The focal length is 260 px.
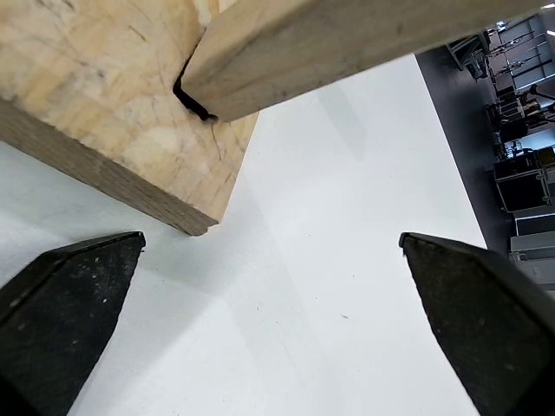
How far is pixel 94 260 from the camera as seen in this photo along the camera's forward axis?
2.71 inches

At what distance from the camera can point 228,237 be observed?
11.7cm

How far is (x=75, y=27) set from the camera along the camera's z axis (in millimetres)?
61

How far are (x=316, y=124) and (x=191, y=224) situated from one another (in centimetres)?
11.9

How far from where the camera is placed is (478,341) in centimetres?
6.2

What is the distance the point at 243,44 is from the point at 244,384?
117 mm

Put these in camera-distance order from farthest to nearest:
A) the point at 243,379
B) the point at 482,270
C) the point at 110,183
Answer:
the point at 243,379 > the point at 110,183 > the point at 482,270

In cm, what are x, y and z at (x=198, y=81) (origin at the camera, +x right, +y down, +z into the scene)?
(-2.1, -4.1, 7.5)

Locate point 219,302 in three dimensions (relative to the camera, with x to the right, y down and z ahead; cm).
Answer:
(-2.2, 3.2, 10.9)

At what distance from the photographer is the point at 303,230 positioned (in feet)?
0.483

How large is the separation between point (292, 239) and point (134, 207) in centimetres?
7.6

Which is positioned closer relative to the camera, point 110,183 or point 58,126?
point 58,126

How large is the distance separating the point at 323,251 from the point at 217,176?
0.284ft

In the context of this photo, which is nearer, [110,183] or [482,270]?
[482,270]

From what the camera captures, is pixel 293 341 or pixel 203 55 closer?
pixel 203 55

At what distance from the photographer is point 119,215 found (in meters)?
0.092

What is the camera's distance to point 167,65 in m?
0.077

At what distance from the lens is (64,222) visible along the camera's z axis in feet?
0.268

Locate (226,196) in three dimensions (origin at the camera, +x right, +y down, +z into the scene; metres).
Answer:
(-0.017, -0.010, 0.092)

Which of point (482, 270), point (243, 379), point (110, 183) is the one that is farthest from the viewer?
point (243, 379)

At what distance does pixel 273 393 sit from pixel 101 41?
137 millimetres

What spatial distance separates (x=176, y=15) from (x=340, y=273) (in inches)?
5.58

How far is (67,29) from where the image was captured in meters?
0.060
